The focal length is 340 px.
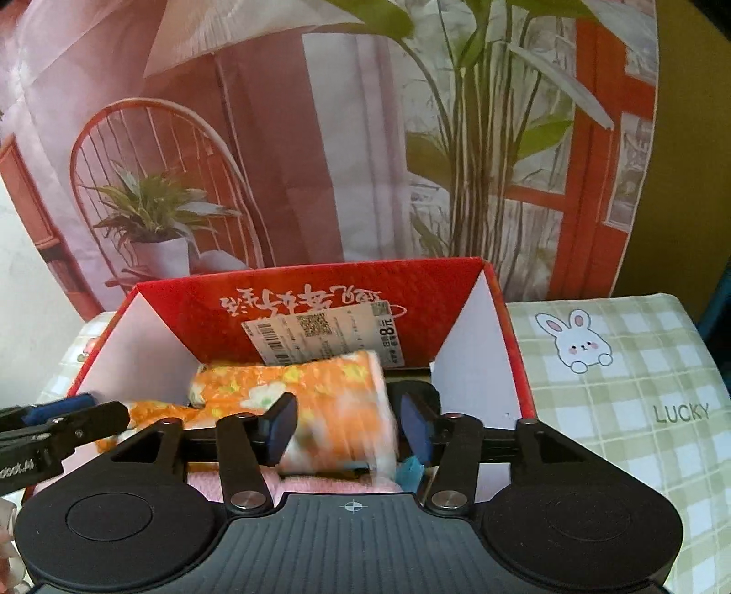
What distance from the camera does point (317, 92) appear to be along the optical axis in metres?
0.313

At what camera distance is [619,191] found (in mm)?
294

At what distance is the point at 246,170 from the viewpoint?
40.0 centimetres

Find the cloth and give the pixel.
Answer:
(335,404)

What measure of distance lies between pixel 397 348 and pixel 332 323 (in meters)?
0.061

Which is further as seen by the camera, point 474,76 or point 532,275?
point 532,275

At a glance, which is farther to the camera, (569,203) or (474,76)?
(569,203)

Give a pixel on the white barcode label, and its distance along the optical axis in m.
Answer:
[320, 337], 0.293 m

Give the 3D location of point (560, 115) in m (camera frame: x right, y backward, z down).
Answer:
(0.222, -0.263, -0.215)

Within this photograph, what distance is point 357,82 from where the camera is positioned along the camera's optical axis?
298 millimetres

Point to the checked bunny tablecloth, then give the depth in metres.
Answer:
[617, 388], 0.262 metres

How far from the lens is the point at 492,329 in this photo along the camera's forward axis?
200 millimetres

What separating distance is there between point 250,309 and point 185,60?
32.9 centimetres

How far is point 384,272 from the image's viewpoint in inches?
9.55

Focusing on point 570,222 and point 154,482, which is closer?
point 154,482

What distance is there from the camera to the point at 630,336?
0.302 metres

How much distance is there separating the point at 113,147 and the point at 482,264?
549 mm

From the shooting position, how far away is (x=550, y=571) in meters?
0.033

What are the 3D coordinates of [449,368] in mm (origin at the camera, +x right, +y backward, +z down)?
(78, -260, 40)

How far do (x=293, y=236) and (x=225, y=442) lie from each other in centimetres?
41.7
